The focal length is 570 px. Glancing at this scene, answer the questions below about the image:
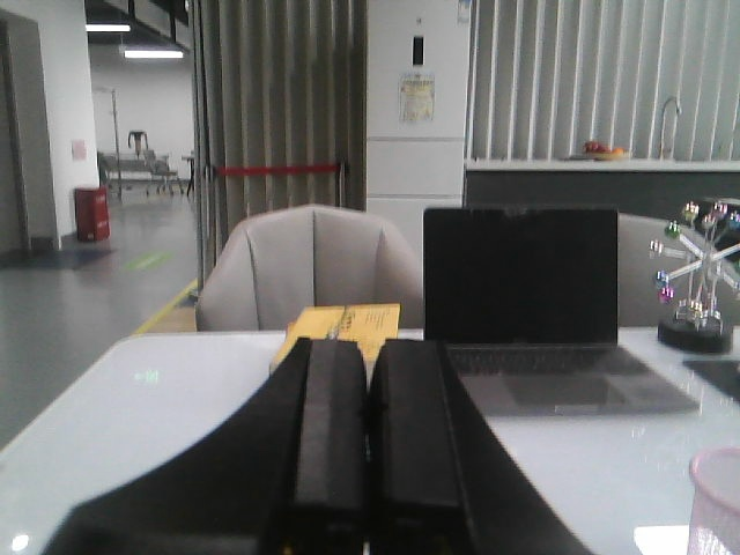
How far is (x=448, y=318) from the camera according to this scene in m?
0.861

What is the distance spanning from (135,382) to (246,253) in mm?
455

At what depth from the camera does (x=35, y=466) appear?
55.4cm

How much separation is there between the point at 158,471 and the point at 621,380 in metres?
0.765

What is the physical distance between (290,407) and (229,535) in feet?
0.100

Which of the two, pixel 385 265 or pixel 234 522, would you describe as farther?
pixel 385 265

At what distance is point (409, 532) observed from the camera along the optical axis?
71mm

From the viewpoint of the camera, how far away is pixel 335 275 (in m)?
1.230

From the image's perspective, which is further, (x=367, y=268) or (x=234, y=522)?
(x=367, y=268)

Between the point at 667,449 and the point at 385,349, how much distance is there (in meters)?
0.596

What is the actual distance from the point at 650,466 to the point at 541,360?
0.831ft

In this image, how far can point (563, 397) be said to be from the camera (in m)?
0.686

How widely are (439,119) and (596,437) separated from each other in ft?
9.213

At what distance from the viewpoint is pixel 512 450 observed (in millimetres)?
587

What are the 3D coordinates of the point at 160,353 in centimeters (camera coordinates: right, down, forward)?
(-31.3, 15.1, 84.7)

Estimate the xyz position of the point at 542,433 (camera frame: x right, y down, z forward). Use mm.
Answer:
(187, 197, 621)

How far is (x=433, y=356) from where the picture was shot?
109 mm

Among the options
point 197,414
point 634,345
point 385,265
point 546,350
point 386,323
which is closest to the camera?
point 197,414

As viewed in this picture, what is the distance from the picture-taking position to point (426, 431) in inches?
3.37

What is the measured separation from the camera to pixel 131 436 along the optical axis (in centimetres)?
60.9

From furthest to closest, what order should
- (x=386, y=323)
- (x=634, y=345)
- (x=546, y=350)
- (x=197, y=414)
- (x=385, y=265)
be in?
(x=385, y=265) → (x=634, y=345) → (x=546, y=350) → (x=386, y=323) → (x=197, y=414)

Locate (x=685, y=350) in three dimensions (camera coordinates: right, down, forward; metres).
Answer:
(0.478, 0.151, 0.870)
